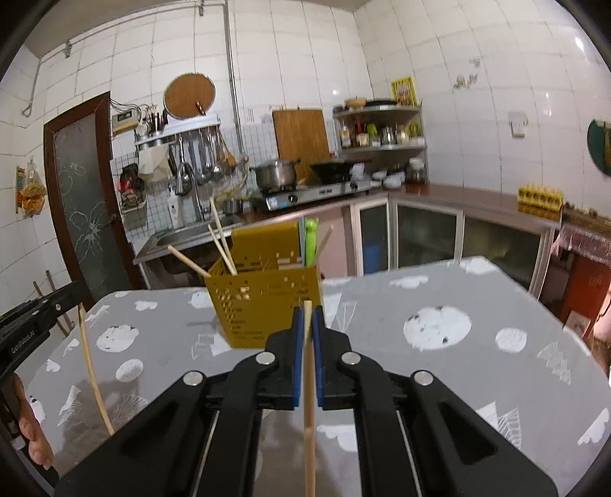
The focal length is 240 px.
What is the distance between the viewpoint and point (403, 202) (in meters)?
1.375

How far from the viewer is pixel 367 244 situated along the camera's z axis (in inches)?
59.28

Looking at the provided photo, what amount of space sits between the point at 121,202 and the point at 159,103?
2.410ft

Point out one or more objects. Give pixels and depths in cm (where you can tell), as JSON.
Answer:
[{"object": "egg tray", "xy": [540, 199]}, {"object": "pot", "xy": [277, 174], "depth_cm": 129.8}, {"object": "grey patterned table", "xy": [439, 298], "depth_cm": 36.6}, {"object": "sink", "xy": [190, 234]}, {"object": "yellow perforated utensil holder", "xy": [264, 306], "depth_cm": 30.4}, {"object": "green utensil", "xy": [311, 241], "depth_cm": 33.8}]

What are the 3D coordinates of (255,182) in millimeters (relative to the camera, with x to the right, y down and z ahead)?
(-364, -483, 1600)

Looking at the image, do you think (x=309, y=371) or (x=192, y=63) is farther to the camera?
(x=192, y=63)

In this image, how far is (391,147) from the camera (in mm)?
1596

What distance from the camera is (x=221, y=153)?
1.420 m

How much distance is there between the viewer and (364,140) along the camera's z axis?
5.606 ft

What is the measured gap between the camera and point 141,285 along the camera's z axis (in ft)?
4.627

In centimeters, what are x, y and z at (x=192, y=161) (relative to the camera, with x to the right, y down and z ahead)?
(-75.1, -58.6, 134.1)

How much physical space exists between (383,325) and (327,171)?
4.234 feet

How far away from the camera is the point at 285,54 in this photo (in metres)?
1.423

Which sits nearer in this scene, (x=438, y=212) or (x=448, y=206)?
(x=448, y=206)

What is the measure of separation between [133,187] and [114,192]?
0.210 metres

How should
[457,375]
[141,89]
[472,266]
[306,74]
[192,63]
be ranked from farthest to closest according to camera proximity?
[306,74] → [192,63] → [141,89] → [472,266] → [457,375]

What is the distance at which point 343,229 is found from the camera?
4.754ft

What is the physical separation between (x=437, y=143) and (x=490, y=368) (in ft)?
6.025
